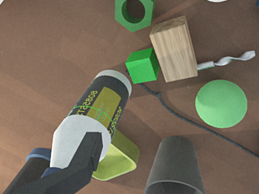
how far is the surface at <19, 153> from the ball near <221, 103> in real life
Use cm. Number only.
47
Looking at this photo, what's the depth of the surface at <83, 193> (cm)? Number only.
53
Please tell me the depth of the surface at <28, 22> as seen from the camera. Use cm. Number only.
25
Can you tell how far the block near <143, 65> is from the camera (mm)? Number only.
212
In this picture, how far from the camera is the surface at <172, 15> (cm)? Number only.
20
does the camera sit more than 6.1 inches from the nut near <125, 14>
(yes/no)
Yes
